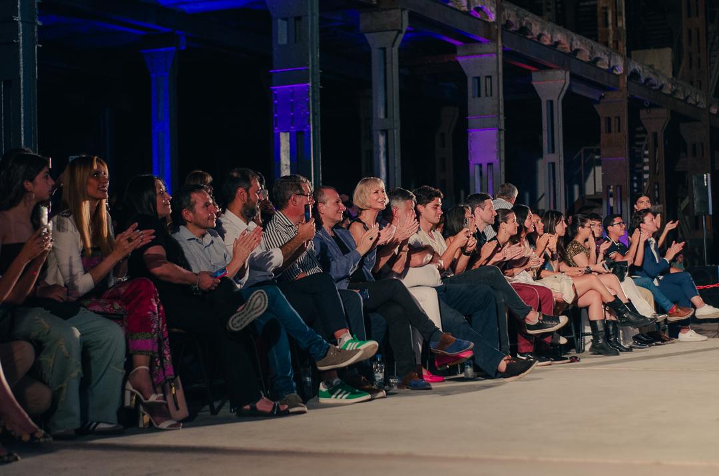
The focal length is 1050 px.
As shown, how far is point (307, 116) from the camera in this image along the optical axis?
11102mm

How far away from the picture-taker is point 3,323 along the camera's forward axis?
513cm

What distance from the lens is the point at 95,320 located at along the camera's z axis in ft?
17.9

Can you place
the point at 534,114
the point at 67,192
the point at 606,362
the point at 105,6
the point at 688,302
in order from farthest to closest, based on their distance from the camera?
the point at 534,114
the point at 105,6
the point at 688,302
the point at 606,362
the point at 67,192

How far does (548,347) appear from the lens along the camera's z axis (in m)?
9.09

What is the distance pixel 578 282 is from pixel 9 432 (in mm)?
5848

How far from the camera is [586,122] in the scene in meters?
31.3

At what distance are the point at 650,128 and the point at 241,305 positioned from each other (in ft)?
72.9

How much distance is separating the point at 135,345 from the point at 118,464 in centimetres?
106

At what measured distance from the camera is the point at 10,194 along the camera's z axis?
5273 millimetres

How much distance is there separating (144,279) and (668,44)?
27.7m

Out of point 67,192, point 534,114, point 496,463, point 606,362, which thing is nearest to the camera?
point 496,463

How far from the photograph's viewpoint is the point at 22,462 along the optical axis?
4.60 m

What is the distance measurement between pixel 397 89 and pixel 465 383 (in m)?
6.73

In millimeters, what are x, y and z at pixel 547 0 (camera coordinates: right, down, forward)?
(3978, -5027, 22281)

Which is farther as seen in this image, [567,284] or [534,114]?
[534,114]

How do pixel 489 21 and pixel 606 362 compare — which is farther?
pixel 489 21

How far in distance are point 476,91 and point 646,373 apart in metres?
9.51

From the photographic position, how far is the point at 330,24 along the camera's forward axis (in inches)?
674

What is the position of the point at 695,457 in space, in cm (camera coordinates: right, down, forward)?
(136, 89, 427)

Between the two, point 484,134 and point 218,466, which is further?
point 484,134

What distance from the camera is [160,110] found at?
15.7 metres

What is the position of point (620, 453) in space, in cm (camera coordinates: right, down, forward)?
(109, 90, 438)
